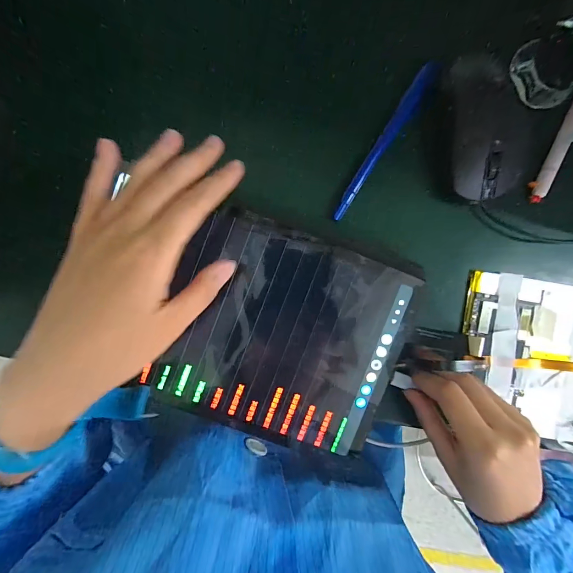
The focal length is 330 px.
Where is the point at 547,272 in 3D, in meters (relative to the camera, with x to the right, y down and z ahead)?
(0.224, -0.012, 0.285)

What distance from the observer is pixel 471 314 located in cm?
27.3

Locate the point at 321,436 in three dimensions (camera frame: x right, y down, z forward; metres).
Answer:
(0.026, 0.111, 0.246)

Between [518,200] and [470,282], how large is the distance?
0.077 meters

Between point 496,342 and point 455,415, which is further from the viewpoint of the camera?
point 496,342

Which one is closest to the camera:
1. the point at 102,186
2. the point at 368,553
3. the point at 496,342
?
the point at 102,186

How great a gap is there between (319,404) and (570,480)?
18.1 cm

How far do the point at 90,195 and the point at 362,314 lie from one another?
187 millimetres

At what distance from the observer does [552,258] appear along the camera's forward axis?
28.4 centimetres

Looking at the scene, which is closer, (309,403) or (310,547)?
(310,547)

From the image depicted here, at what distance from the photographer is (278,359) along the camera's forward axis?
243mm

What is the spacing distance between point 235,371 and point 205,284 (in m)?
0.085

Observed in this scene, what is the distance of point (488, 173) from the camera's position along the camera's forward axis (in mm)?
248

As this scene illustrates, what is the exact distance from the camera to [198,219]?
0.174 meters

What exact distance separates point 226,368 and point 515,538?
21.7 cm

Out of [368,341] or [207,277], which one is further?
[368,341]

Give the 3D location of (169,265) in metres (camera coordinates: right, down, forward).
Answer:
(-0.058, -0.010, 0.164)

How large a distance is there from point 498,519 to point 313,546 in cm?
12.1

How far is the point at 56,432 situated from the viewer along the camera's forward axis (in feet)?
0.539

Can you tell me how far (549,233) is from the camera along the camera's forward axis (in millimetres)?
276

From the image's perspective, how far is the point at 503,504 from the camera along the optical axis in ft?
0.686

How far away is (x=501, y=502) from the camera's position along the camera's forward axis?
0.685 feet

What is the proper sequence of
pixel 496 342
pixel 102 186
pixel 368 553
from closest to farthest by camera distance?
pixel 102 186 < pixel 368 553 < pixel 496 342
